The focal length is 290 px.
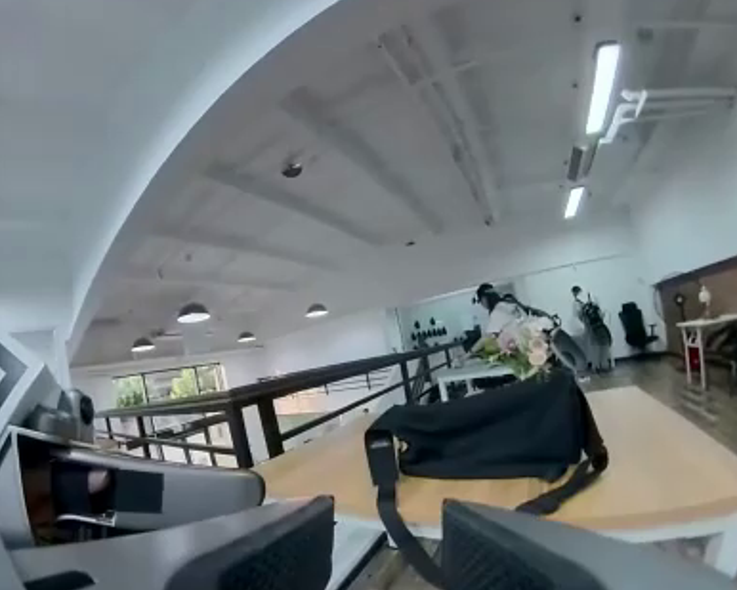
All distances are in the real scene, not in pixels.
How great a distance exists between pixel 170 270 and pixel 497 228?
250.55 inches

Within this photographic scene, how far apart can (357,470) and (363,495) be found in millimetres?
149

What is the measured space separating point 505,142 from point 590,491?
4.33m

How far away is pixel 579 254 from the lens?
4.90m

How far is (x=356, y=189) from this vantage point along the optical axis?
14.735 feet

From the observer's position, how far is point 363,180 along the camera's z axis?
428.0 centimetres

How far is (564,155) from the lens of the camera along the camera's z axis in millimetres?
3718

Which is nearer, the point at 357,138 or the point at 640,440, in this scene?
the point at 640,440

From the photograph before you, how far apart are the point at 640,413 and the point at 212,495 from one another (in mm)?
925

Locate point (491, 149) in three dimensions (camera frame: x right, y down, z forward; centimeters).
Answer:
(166.0, -207.4, 376.4)

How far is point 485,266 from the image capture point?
589.6 cm

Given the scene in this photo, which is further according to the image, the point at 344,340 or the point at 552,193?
the point at 344,340

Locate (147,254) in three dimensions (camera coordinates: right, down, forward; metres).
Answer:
(-3.541, -0.794, 4.135)

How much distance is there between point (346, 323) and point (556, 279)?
444.9 centimetres

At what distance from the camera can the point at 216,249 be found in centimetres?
469.2

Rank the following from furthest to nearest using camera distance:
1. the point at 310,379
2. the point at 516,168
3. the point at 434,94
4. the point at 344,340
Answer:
the point at 344,340 → the point at 516,168 → the point at 434,94 → the point at 310,379

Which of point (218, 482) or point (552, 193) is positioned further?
point (552, 193)

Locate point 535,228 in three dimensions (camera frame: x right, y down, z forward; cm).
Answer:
(336.5, -148.3, 547.1)

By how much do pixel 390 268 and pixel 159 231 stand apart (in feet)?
14.91

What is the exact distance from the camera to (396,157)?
3.87 m

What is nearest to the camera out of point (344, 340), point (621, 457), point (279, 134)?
point (621, 457)

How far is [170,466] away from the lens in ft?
0.34

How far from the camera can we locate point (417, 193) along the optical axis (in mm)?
4827
